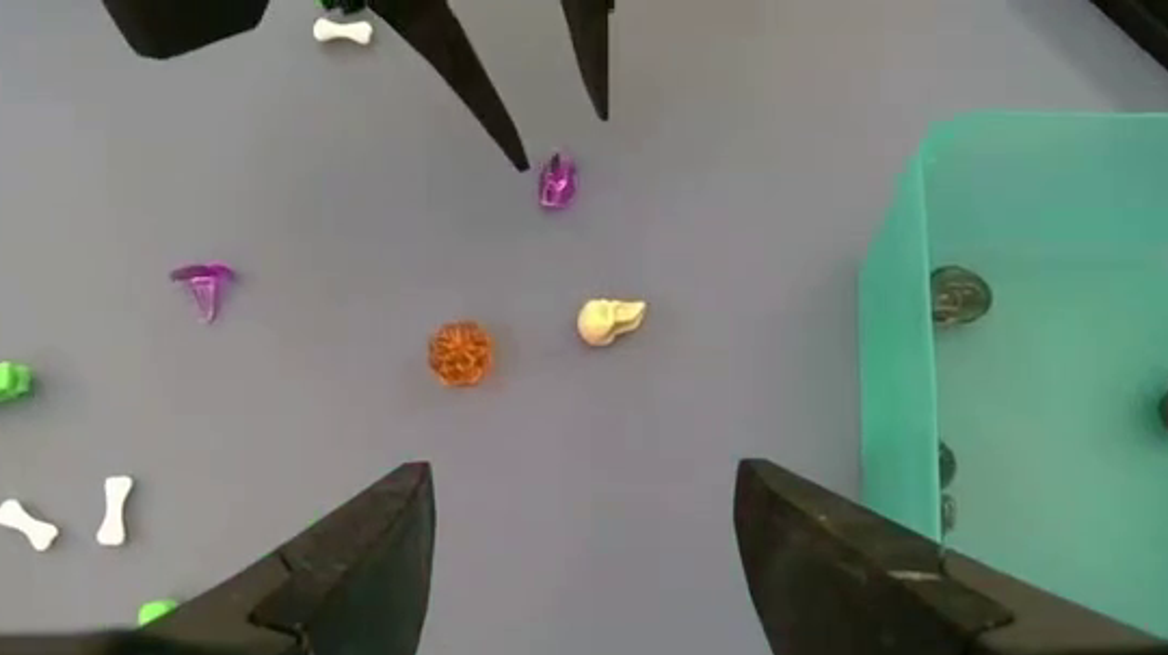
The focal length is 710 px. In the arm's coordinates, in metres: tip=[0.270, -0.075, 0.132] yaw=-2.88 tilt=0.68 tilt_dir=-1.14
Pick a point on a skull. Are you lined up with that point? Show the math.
Skull: pixel (608, 323)
Going straight down, the gripper lands at: (604, 562)
Error right in the image ≈ 0.005 m
Error up in the image ≈ 0.080 m
Image right, in the arm's axes = (cos(yaw), sin(yaw)) = (cos(-2.88), sin(-2.88)) = (-0.966, -0.259)
Image up, in the arm's axes = (-sin(yaw), cos(yaw)) = (0.259, -0.966)
Move = error right × image right + error up × image up = 0.005 × (-0.966, -0.259) + 0.080 × (0.259, -0.966) = (0.016, -0.079) m
Goal = tip + move = (0.270, -0.075) + (0.016, -0.079) = (0.286, -0.154) m
Length of the move = √(0.016² + (-0.079)²) = 0.081 m
Lined up (within 0.02 m)? 0.081 ≥ 0.02, so no
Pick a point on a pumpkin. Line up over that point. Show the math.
Pumpkin: pixel (459, 351)
Going straight down, the gripper lands at: (604, 562)
Error right in the image ≈ -0.049 m
Error up in the image ≈ 0.073 m
Image right, in the arm's axes = (cos(yaw), sin(yaw)) = (cos(-2.88), sin(-2.88)) = (-0.966, -0.259)
Image up, in the arm's axes = (-sin(yaw), cos(yaw)) = (0.259, -0.966)
Move = error right × image right + error up × image up = -0.049 × (-0.966, -0.259) + 0.073 × (0.259, -0.966) = (0.066, -0.058) m
Goal = tip + move = (0.270, -0.075) + (0.066, -0.058) = (0.336, -0.133) m
Length of the move = √(0.066² + (-0.058)²) = 0.088 m
Lined up already (within 0.02 m)? 0.088 ≥ 0.02, so no
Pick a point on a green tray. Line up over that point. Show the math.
Green tray: pixel (1041, 325)
Going straight down, the gripper lands at: (604, 562)
Error right in the image ≈ 0.153 m
Error up in the image ≈ 0.077 m
Image right, in the arm's axes = (cos(yaw), sin(yaw)) = (cos(-2.88), sin(-2.88)) = (-0.966, -0.259)
Image up, in the arm's axes = (-sin(yaw), cos(yaw)) = (0.259, -0.966)
Move = error right × image right + error up × image up = 0.153 × (-0.966, -0.259) + 0.077 × (0.259, -0.966) = (-0.128, -0.114) m
Goal = tip + move = (0.270, -0.075) + (-0.128, -0.114) = (0.142, -0.189) m
Length of the move = √((-0.128)² + (-0.114)²) = 0.171 m
Lined up already (within 0.02 m)? 0.171 ≥ 0.02, so no
